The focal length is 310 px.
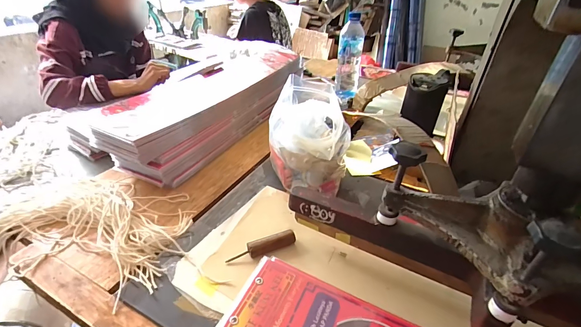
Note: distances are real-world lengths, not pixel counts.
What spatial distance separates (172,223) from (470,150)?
519mm

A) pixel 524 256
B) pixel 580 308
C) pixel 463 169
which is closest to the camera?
pixel 524 256

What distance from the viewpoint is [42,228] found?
0.446 metres

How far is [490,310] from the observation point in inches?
11.04

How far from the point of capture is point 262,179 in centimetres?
56.5

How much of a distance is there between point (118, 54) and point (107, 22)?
0.105m

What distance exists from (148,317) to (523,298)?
365 mm

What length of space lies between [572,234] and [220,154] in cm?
53.9

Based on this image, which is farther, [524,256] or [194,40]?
[194,40]

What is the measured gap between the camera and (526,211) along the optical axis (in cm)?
27.8

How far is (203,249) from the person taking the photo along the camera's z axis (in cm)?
42.4

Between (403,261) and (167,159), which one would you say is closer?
(403,261)

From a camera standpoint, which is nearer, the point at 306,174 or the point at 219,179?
the point at 306,174

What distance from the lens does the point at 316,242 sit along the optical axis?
44.2cm

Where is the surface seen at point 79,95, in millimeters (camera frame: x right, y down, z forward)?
(-573, -183, 847)

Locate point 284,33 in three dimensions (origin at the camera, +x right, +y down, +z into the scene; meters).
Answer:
(-0.037, -0.803, 1.935)

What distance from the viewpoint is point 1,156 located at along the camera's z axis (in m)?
0.613

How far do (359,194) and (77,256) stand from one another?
16.79 inches

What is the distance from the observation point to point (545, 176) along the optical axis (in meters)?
0.255

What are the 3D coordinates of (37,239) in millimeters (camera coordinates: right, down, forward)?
(-347, 105, 427)

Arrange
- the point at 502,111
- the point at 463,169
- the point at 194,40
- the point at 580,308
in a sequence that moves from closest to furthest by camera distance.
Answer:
the point at 580,308 → the point at 502,111 → the point at 463,169 → the point at 194,40

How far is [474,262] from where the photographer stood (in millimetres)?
290

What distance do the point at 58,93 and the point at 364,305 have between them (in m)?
0.928
